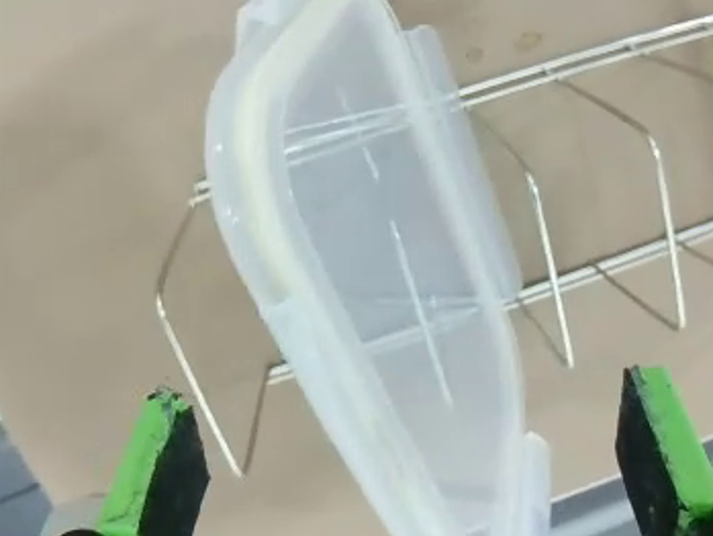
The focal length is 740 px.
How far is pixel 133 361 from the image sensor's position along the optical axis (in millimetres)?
320

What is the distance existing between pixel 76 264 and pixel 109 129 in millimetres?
60

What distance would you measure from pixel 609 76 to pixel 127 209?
0.205m

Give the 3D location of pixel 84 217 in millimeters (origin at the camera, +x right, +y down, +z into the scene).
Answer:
(-114, -20, 297)

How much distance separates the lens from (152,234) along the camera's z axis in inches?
11.84

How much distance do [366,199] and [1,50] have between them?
0.180m

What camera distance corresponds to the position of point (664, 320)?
1.059ft

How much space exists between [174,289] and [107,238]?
0.036m

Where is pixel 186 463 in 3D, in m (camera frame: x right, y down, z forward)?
(-0.031, 0.035, 0.128)

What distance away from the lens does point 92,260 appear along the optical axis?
0.996ft

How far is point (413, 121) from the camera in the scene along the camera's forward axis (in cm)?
24.8

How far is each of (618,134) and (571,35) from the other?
0.151 feet

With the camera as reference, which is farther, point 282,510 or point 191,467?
point 282,510

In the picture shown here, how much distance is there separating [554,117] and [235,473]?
21.6 cm

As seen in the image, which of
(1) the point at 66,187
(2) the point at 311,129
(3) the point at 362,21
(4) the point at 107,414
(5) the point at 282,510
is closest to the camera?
(2) the point at 311,129

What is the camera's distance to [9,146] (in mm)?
285

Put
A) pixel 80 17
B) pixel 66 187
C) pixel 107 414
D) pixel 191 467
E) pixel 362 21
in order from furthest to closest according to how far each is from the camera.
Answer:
1. pixel 107 414
2. pixel 66 187
3. pixel 80 17
4. pixel 362 21
5. pixel 191 467

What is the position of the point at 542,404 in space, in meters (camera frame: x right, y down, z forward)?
(0.086, 0.064, 0.336)

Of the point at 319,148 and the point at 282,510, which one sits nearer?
the point at 319,148

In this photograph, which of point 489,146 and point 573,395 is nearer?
point 489,146

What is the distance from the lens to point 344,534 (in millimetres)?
359

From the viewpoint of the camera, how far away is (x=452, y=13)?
275mm

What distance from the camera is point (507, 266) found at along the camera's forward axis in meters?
0.307
